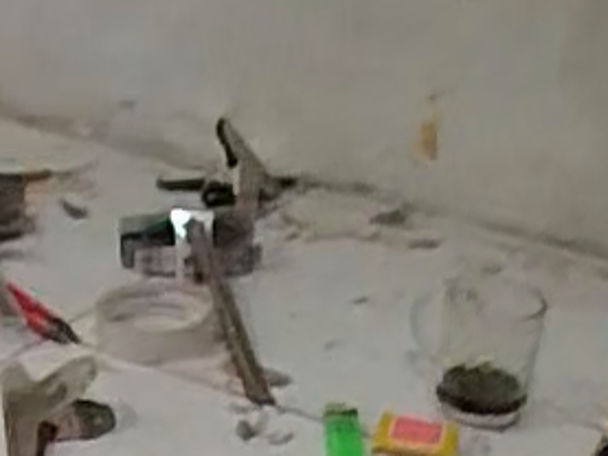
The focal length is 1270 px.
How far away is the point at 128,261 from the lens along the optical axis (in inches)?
42.25

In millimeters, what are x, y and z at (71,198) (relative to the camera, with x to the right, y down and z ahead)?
(-205, -26, 1142)

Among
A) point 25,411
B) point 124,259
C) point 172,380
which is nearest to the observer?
point 25,411

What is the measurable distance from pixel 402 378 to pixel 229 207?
0.271 metres

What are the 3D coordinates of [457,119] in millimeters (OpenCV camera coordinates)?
(144, -102, 1184)

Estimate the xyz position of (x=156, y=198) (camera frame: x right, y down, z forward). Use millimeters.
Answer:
(-134, -27, 1179)

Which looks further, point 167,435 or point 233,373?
point 233,373

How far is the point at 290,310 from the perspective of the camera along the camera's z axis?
100.5 cm

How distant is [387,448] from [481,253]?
389 millimetres

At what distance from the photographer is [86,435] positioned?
2.627 feet

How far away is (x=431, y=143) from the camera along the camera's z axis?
122.7 centimetres

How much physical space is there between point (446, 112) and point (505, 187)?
9.5cm

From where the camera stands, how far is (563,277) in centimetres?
111.5

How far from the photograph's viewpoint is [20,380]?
87.2 centimetres

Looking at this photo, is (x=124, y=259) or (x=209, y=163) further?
(x=209, y=163)

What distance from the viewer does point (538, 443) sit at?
0.834m

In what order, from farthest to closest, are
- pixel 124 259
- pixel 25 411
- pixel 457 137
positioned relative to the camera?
pixel 457 137
pixel 124 259
pixel 25 411

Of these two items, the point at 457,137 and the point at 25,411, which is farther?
the point at 457,137

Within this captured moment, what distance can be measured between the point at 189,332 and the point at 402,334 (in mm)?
153

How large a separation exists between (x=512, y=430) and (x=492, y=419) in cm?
1.7

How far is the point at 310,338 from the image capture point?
3.131 ft

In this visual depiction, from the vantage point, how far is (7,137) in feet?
4.232

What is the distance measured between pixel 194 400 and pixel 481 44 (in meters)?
0.469
